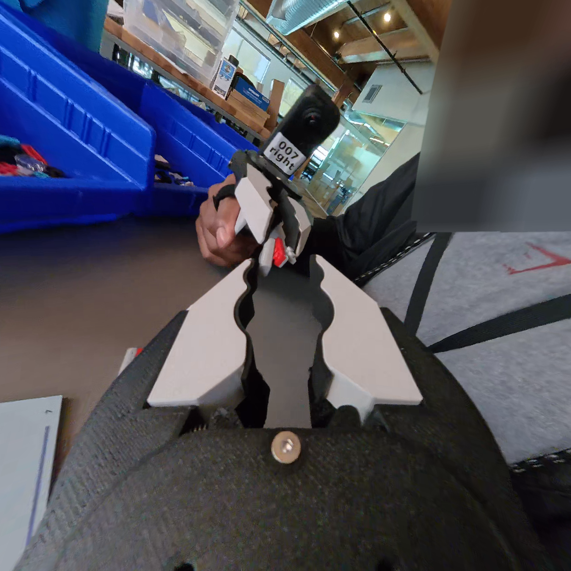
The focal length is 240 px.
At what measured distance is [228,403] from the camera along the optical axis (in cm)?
7.0

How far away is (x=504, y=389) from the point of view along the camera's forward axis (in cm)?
18.5

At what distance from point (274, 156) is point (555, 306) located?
0.936ft

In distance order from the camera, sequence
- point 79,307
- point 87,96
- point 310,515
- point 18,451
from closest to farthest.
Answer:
point 310,515, point 18,451, point 79,307, point 87,96

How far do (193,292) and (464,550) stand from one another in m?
0.243

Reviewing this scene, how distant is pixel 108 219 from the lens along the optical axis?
0.802ft

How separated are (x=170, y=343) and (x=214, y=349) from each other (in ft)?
0.050

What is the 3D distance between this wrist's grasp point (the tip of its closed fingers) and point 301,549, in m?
0.128

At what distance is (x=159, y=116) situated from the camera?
17.55 inches

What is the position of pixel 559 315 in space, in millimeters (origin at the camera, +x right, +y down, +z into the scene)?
(207, 23, 181)

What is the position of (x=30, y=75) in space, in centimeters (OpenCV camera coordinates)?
(-24.6, -20.3, 23.1)

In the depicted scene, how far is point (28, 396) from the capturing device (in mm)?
122

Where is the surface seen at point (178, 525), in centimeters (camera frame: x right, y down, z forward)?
(-1.8, 4.1, 4.1)

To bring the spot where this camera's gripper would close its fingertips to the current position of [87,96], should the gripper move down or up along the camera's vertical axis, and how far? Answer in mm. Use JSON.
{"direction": "up", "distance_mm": 161}

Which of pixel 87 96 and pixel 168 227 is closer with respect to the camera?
pixel 87 96

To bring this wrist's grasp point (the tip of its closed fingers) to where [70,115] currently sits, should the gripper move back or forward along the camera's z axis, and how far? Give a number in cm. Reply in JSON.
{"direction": "forward", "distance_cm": 8.1}

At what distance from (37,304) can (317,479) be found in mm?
203

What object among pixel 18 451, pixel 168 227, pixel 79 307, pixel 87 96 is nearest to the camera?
pixel 18 451

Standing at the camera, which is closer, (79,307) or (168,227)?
(79,307)

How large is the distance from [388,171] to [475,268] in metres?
5.007

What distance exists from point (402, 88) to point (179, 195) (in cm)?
584.0

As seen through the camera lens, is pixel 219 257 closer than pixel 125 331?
No

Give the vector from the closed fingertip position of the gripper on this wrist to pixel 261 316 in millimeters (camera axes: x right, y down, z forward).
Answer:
(-28, 53, 126)

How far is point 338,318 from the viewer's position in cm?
8.9

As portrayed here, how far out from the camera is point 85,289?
0.183 metres

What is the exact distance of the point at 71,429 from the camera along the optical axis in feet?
0.399

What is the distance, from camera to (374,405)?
63 mm
